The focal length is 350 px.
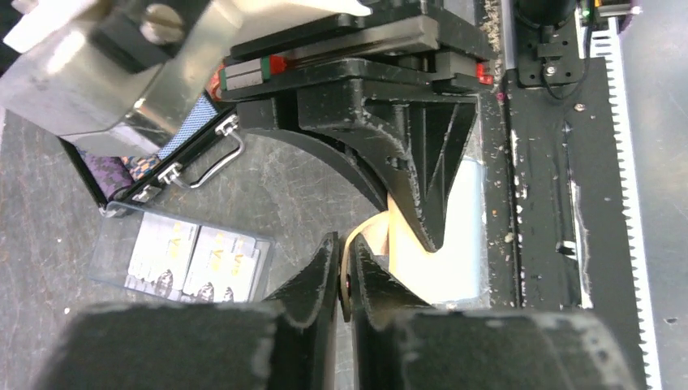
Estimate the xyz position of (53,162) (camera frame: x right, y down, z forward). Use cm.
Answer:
(-43.5, -5.0, 51.2)

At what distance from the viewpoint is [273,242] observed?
0.444 metres

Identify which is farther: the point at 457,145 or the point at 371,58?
the point at 457,145

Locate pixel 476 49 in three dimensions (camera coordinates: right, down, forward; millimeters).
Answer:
(49, -56, 134)

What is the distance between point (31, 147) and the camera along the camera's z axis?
52.2 centimetres

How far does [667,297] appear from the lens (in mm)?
367

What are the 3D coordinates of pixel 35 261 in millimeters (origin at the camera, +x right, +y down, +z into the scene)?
(-445, 91, 492)

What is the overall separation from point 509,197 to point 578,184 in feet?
0.244

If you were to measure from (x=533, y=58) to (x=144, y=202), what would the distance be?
0.527 metres

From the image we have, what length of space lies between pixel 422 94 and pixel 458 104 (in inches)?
1.43

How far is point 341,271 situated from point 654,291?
42.6cm

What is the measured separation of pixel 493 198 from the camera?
41.7 cm

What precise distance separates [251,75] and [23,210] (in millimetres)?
594

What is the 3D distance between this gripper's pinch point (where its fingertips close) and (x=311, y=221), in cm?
29.5

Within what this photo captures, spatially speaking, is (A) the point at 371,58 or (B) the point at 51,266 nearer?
(A) the point at 371,58

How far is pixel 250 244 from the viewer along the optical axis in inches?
16.65

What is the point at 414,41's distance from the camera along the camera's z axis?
90 millimetres

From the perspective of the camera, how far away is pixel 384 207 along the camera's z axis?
165 mm

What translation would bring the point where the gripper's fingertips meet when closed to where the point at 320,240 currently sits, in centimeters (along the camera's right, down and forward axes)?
(-3.5, 3.5, 28.6)

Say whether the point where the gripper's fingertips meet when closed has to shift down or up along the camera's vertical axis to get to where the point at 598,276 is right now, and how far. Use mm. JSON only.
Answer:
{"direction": "down", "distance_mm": 69}

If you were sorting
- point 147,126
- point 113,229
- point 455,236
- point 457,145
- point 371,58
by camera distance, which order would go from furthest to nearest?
1. point 113,229
2. point 455,236
3. point 457,145
4. point 371,58
5. point 147,126

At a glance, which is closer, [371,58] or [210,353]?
[210,353]

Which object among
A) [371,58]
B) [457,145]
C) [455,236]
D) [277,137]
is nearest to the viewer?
[371,58]

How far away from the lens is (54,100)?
0.213 ft

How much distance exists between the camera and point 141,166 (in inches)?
17.34

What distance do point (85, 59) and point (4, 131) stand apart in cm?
68.3

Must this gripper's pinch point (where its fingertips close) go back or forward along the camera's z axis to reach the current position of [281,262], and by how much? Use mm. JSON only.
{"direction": "forward", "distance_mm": 289}
